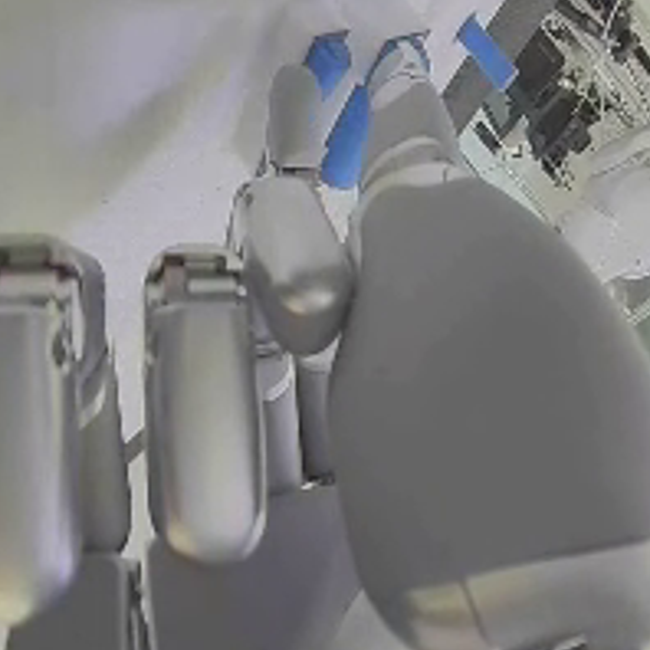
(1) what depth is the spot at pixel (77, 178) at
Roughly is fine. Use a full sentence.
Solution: Along the camera's viewing axis, the spot at pixel (77, 178) is 4 in out.
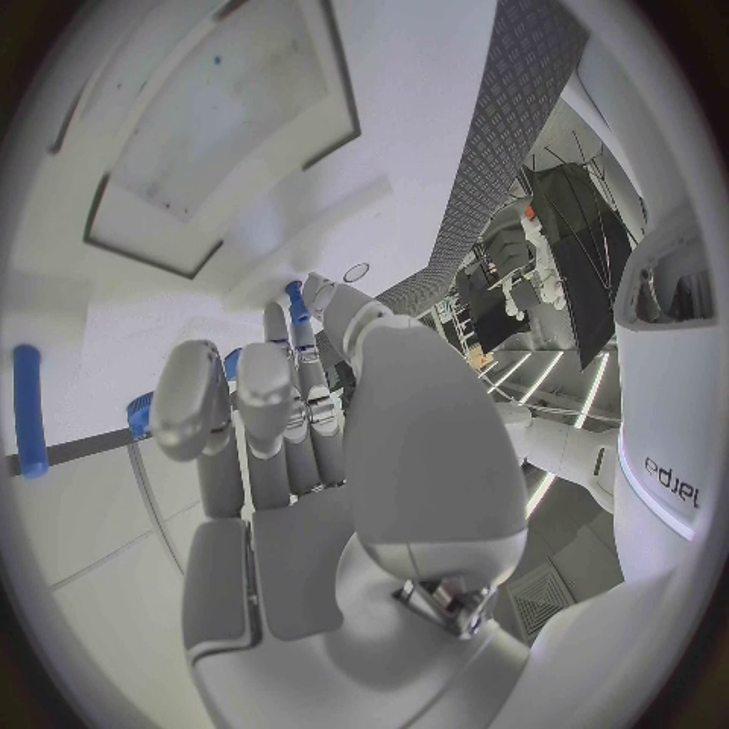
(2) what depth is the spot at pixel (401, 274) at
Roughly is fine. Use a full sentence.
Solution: Along the camera's viewing axis, the spot at pixel (401, 274) is 8 in out.
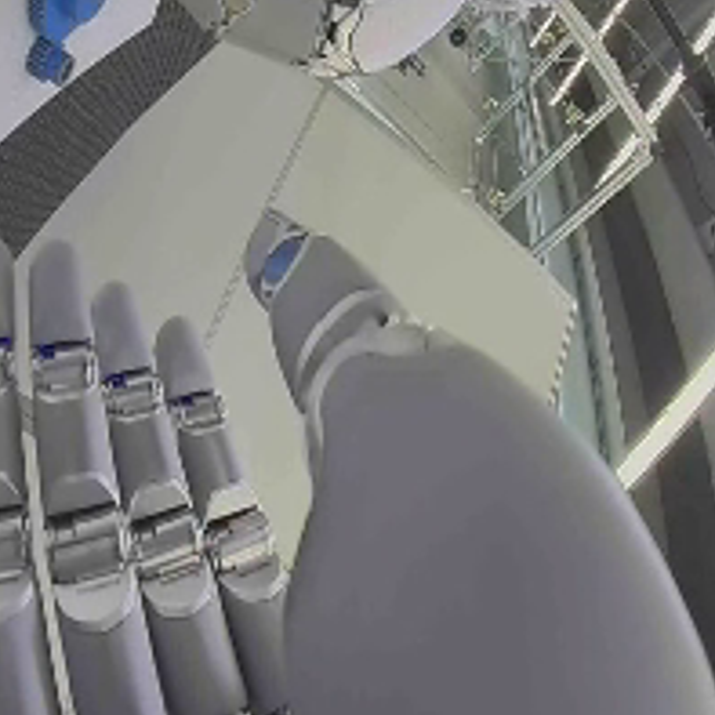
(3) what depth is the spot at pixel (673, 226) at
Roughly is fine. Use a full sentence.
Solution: Along the camera's viewing axis, the spot at pixel (673, 226) is 88 in out.
